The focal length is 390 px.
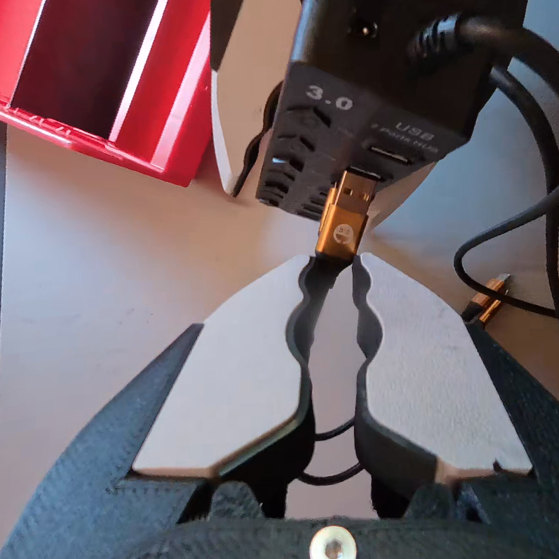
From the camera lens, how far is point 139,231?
33.9 centimetres

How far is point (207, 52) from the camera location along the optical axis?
0.840ft

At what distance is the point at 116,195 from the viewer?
0.349m

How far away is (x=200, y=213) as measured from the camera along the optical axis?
0.317 m

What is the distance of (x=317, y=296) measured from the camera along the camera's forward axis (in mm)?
130

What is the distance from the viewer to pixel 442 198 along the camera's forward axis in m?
0.245

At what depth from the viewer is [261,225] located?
296 millimetres

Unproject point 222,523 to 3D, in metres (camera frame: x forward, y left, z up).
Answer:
(0.054, 0.007, -0.033)

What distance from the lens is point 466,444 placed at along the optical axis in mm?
63

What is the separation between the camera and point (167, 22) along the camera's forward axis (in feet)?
1.087

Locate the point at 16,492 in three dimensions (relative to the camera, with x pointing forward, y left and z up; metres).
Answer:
(0.381, 0.227, -0.190)

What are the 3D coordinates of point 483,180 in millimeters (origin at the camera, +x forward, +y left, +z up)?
(235, -134, 64)
